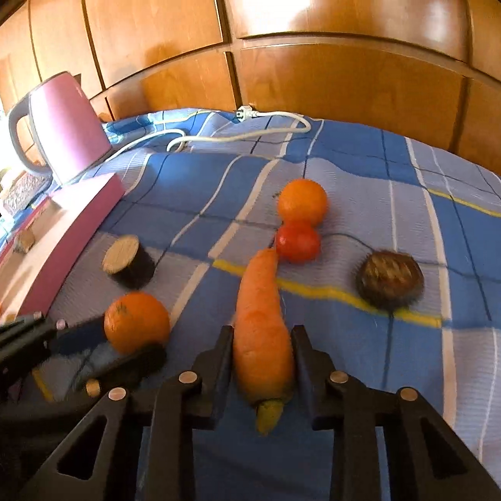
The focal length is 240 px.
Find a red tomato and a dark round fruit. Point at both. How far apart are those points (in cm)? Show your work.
Red tomato: pixel (298, 242), depth ≈ 14.6 cm
Dark round fruit: pixel (390, 279), depth ≈ 12.0 cm
Offset across the image ≈ 5.4 cm
Depth offset = 14.6 - 12.0 = 2.6 cm
Straight-line distance = sqrt(offset across the image^2 + depth offset^2) = sqrt(5.4^2 + 2.6^2) = 6.0 cm
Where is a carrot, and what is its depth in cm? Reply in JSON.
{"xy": [262, 321], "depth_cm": 10.8}
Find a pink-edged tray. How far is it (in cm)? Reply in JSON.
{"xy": [86, 227], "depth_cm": 19.3}
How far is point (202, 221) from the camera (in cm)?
19.8
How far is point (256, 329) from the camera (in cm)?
10.5
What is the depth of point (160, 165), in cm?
25.8
